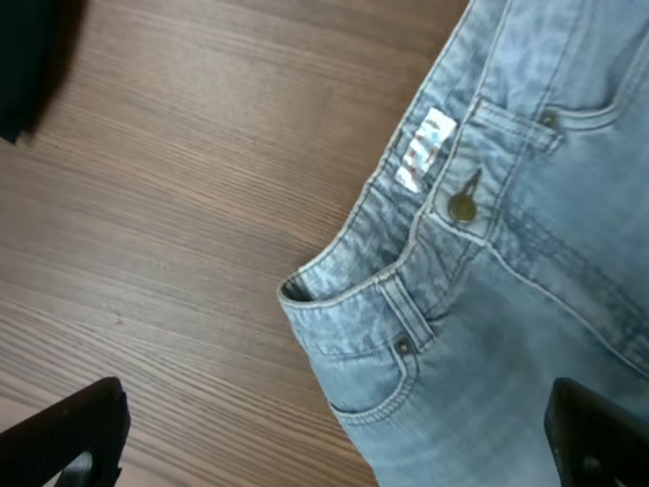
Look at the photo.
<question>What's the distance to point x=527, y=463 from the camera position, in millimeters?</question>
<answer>304 mm</answer>
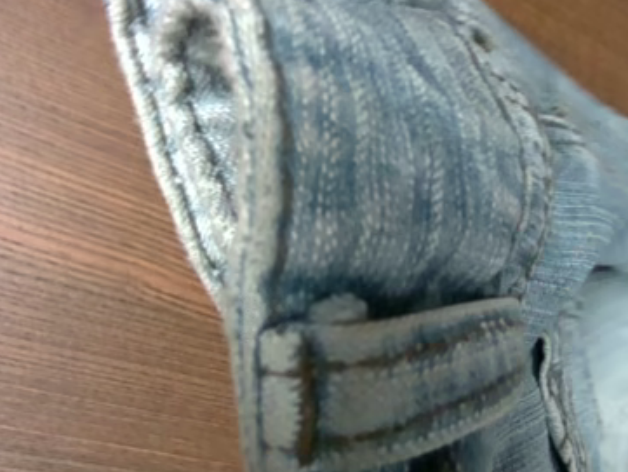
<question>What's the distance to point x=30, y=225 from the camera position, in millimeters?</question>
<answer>232 mm</answer>
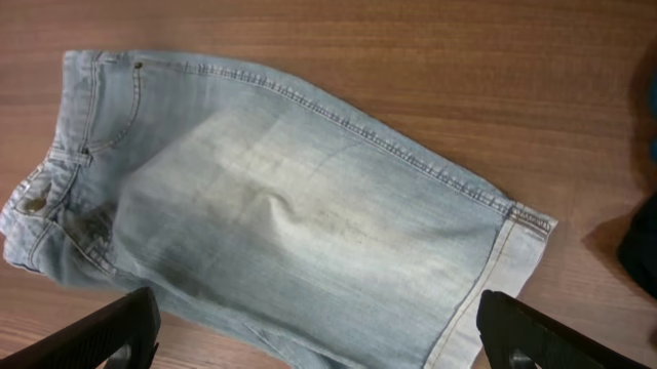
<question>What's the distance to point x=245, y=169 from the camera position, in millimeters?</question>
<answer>347 mm</answer>
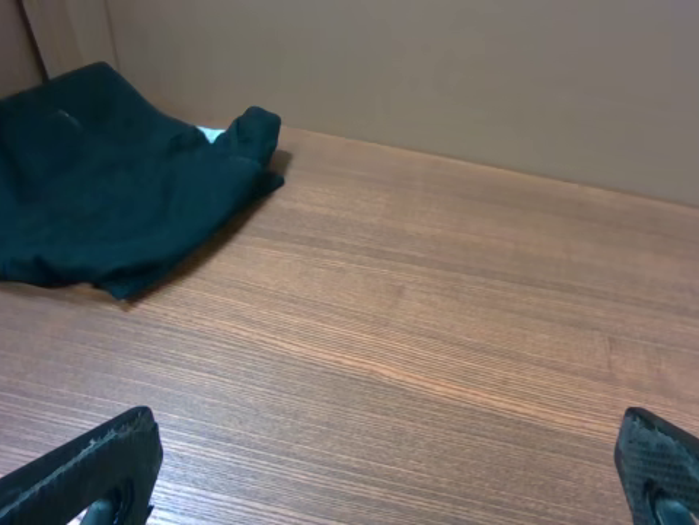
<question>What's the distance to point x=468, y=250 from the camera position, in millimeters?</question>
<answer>436 mm</answer>
